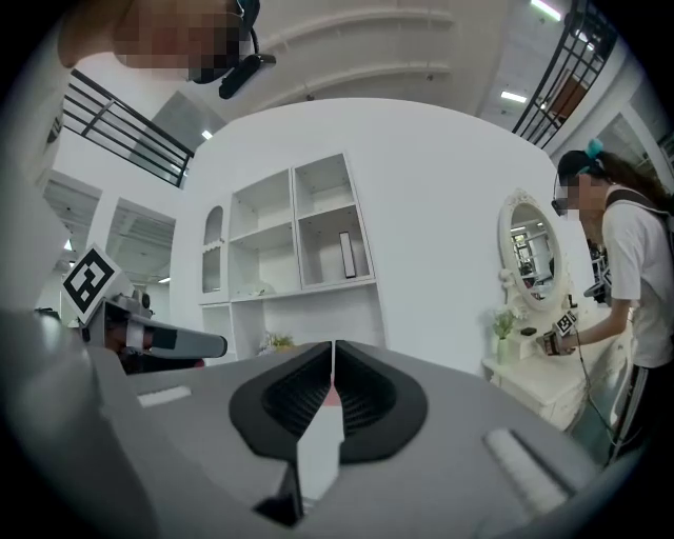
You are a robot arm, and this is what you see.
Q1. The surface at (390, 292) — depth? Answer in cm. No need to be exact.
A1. Depth: 74 cm.

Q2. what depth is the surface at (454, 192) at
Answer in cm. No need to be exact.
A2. I'd estimate 73 cm.

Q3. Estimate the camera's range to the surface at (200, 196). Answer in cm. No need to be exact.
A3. 125 cm or so.

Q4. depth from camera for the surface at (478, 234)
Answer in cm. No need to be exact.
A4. It's about 68 cm away.

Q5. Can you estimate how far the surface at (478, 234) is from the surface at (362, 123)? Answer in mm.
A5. That's roughly 1084 mm.

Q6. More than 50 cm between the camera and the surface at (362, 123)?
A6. yep

